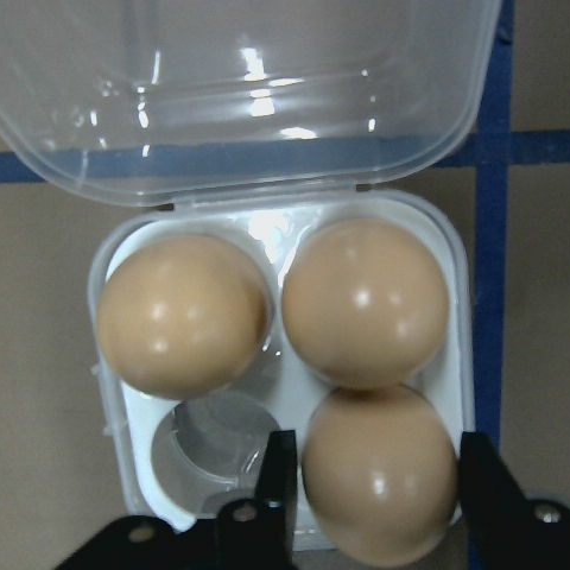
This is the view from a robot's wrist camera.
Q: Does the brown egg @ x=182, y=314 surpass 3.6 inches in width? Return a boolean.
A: False
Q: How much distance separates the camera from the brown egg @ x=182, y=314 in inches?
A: 5 inches
